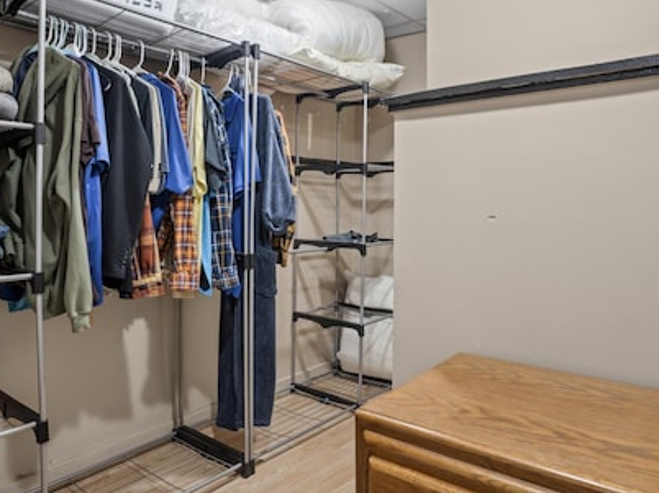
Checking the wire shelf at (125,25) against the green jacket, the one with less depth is the green jacket.
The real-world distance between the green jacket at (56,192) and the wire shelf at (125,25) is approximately 0.7 m.
